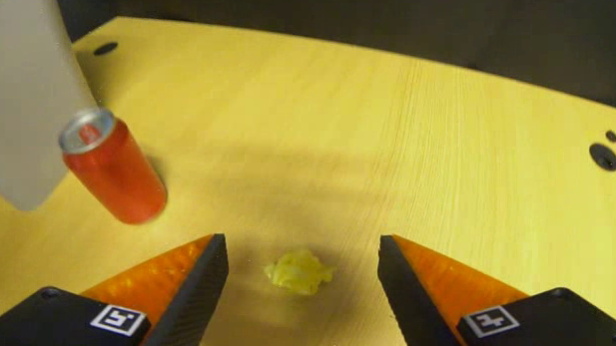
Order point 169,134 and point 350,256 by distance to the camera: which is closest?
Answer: Point 350,256.
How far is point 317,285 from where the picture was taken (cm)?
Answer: 21.3 cm.
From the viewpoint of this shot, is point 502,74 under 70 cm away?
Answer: Yes.
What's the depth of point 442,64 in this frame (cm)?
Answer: 38.4 cm.
